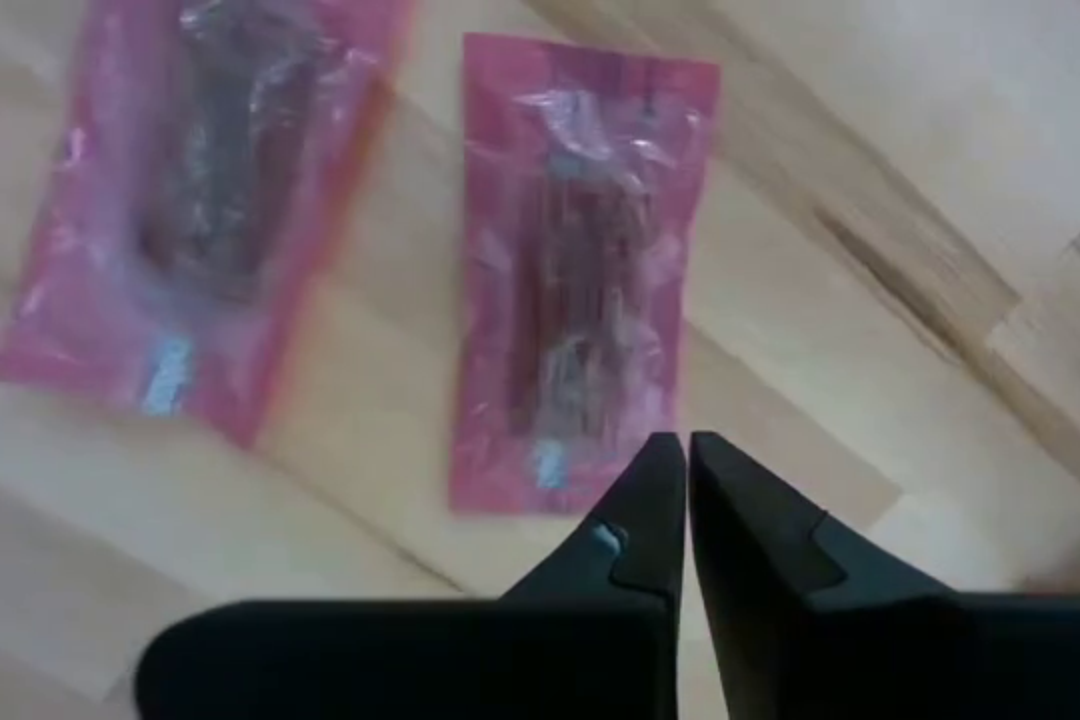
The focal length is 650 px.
how wide is the red candy packet @ [589, 119], more than 7 centimeters? True or false? Answer: False.
What's the z-distance of the red candy packet @ [589, 119] from the camera? Answer: Approx. 15 centimeters.
